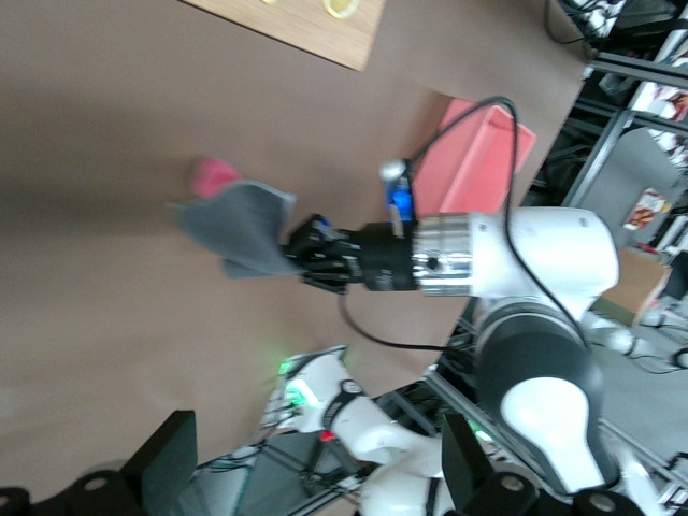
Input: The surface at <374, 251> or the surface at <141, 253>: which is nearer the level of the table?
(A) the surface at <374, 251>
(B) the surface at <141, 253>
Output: (B) the surface at <141, 253>
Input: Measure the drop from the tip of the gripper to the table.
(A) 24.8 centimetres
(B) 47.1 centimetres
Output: (B) 47.1 centimetres
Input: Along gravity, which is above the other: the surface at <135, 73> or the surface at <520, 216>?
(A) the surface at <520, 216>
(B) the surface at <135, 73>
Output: (A) the surface at <520, 216>
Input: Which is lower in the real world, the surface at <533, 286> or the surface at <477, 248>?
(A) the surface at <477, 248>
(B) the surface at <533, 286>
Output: (A) the surface at <477, 248>
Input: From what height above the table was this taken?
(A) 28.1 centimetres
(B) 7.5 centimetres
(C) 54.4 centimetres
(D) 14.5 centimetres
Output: (C) 54.4 centimetres
